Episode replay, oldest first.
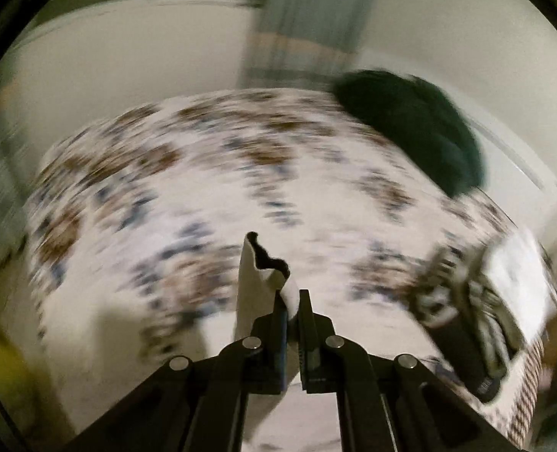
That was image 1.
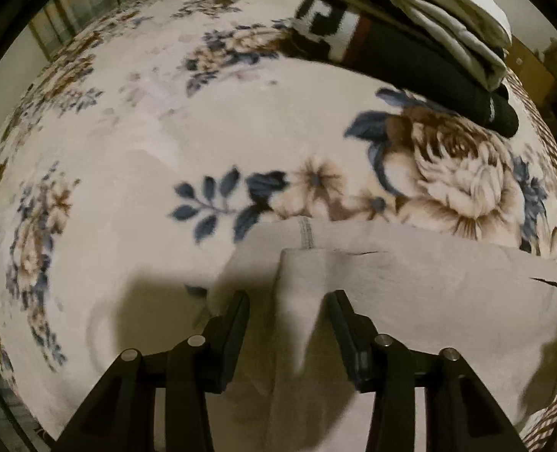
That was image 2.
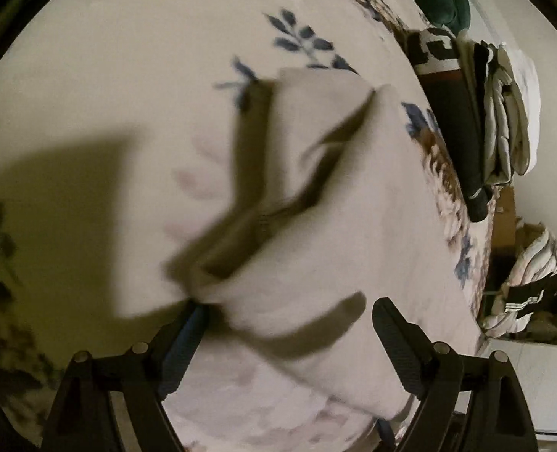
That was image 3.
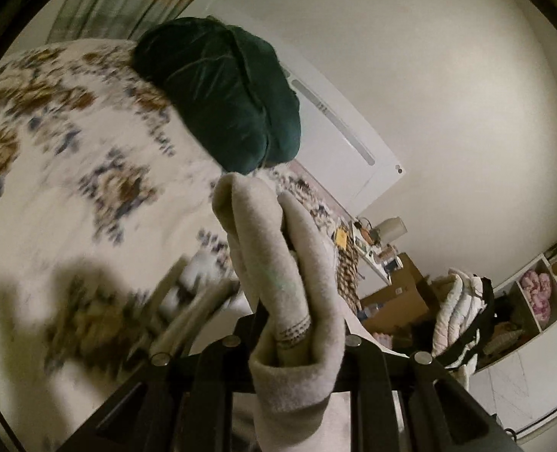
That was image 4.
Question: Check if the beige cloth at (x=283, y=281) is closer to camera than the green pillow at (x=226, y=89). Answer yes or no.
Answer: yes

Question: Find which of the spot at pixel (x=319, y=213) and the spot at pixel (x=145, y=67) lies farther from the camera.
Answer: the spot at pixel (x=319, y=213)

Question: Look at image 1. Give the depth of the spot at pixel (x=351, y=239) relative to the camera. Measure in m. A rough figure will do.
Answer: around 0.45 m

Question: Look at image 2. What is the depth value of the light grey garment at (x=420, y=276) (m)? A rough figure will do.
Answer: around 0.13 m

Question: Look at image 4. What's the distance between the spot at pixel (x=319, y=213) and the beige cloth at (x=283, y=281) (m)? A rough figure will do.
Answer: around 1.17 m

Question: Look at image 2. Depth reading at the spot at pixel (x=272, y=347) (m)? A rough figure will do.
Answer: around 0.12 m

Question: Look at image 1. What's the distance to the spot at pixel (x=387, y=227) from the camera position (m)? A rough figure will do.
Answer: around 0.50 m

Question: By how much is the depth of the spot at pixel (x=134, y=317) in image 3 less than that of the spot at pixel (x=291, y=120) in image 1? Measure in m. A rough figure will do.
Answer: 0.70 m

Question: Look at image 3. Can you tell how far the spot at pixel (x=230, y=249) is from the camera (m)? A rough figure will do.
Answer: around 0.10 m

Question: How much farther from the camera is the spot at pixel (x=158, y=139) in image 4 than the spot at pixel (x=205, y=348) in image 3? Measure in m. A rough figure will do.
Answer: 0.53 m

